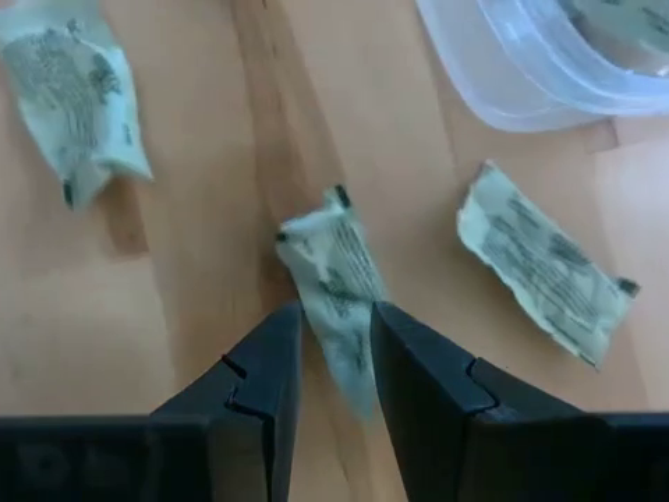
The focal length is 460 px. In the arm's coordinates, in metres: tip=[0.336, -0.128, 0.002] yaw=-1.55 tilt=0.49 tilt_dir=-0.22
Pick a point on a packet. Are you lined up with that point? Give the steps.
Packet: at (52, 42)
Spot straight below the gripper: (340, 325)
Error right in the picture ≈ -0.074 m
Error up in the picture ≈ 0.071 m
Picture right, in the arm's axes = (cos(yaw), sin(yaw)) = (cos(-1.55), sin(-1.55)) = (0.021, -1.000)
Picture up, in the arm's axes = (-sin(yaw), cos(yaw)) = (1.000, 0.021)
Move = error right × picture right + error up × picture up = -0.074 × (0.021, -1.000) + 0.071 × (1.000, 0.021) = (0.069, 0.075) m
Goal = tip + move = (0.336, -0.128) + (0.069, 0.075) = (0.405, -0.053) m
Length of the move = √(0.069² + 0.075²) = 0.102 m
Lined up (within 0.02 m)? 0.102 ≥ 0.02, so no
